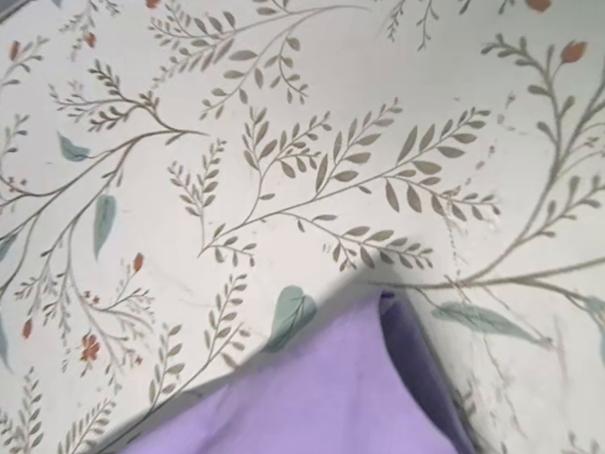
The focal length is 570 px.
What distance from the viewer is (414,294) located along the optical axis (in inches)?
8.64

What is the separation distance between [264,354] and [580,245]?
135 millimetres

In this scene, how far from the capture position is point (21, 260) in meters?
0.327

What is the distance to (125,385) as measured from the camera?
0.286 meters

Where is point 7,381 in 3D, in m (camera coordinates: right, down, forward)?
(-0.162, 0.080, 0.326)

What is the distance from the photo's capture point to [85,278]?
304 mm

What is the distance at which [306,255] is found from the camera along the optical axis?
0.799ft

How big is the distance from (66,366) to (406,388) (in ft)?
0.618

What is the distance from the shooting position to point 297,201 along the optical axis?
0.812 feet

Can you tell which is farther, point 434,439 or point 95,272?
point 95,272

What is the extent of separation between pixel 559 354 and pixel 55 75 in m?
0.288

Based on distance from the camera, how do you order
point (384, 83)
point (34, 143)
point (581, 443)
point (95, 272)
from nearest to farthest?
point (581, 443)
point (384, 83)
point (95, 272)
point (34, 143)

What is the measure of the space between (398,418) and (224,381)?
0.086m

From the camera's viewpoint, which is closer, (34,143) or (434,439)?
(434,439)

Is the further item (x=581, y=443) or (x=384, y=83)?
(x=384, y=83)

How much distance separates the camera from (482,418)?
20.4 centimetres

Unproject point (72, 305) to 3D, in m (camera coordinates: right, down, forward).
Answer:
(-0.119, 0.038, 0.306)

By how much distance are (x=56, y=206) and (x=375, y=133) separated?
18.6cm

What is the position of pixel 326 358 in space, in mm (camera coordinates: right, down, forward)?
(10, 48, 221)

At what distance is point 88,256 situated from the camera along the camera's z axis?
304mm

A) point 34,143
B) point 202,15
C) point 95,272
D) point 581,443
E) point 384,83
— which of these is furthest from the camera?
point 34,143

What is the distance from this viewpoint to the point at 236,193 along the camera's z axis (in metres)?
0.263

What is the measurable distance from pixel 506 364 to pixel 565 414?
0.024 metres
